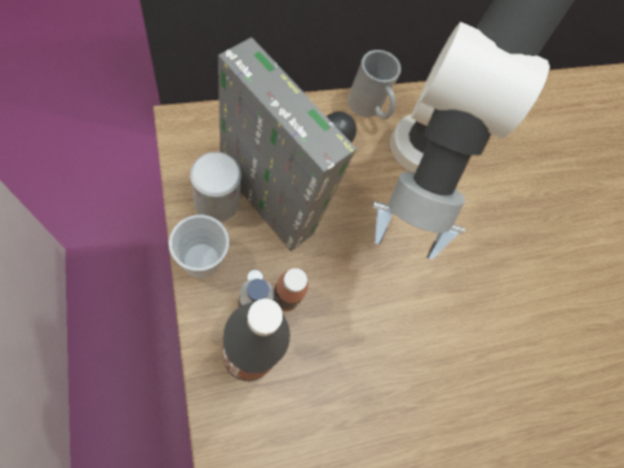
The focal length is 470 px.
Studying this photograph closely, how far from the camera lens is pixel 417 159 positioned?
843 millimetres

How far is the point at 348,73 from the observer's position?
144.6 cm

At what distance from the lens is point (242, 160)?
70.3 centimetres

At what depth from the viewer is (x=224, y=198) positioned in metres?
0.689

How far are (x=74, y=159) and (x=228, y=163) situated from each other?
1.024 m

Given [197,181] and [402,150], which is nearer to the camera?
[197,181]

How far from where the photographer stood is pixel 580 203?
91.2cm

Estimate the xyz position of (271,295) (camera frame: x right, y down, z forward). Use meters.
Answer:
(-0.057, 0.085, 0.669)

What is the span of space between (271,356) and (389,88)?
51.9 centimetres

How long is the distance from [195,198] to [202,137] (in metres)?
0.160

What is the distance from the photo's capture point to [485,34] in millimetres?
473

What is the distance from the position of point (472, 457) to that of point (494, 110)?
1.673ft

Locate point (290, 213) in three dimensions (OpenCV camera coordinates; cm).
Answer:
(-3.2, -2.9, 67.7)

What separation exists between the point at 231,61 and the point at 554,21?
0.344 m

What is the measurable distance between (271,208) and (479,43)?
0.377m

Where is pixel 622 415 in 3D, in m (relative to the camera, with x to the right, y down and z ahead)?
(0.481, 0.281, 0.781)

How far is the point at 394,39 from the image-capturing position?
4.420 ft

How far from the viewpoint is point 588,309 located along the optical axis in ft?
2.744

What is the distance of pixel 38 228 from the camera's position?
3.821 feet
